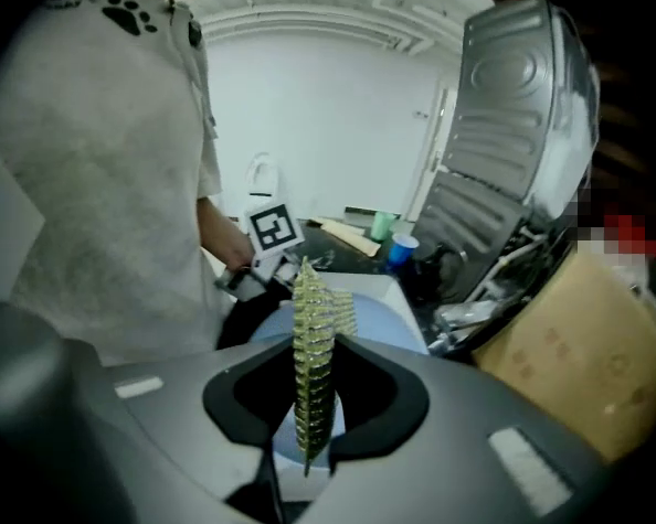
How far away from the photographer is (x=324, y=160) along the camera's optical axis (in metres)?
1.815

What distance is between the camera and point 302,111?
1431 millimetres

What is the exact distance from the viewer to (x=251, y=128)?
1.469 metres

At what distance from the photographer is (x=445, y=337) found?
1.010ft

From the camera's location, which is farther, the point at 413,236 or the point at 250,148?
the point at 250,148

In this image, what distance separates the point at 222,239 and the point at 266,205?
3.56 inches

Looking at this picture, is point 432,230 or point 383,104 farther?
point 383,104

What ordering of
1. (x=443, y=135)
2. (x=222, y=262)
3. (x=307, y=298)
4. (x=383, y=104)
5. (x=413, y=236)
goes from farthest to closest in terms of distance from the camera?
(x=443, y=135), (x=383, y=104), (x=413, y=236), (x=222, y=262), (x=307, y=298)

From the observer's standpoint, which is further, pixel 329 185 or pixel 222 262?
pixel 329 185

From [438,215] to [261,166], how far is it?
1884mm

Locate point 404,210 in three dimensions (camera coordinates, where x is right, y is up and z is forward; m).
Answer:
(1.174, 0.779, 2.347)

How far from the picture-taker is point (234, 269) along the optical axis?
0.765 feet

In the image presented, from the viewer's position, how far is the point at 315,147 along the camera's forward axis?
1.704 m

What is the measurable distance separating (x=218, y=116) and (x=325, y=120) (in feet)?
4.186

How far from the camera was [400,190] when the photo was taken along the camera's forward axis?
2142 millimetres

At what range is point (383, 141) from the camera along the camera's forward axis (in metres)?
1.718

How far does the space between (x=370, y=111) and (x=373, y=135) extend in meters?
0.281

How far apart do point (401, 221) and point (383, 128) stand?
133.1 cm

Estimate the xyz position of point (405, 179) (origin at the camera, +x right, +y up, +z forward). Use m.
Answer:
(1.091, 1.137, 2.045)

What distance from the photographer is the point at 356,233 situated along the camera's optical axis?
56.0 centimetres

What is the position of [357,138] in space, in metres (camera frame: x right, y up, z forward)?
(0.360, 1.467, 1.679)

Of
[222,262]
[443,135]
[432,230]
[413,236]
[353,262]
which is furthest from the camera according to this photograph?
[443,135]

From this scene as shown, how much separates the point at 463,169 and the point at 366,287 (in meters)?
0.651
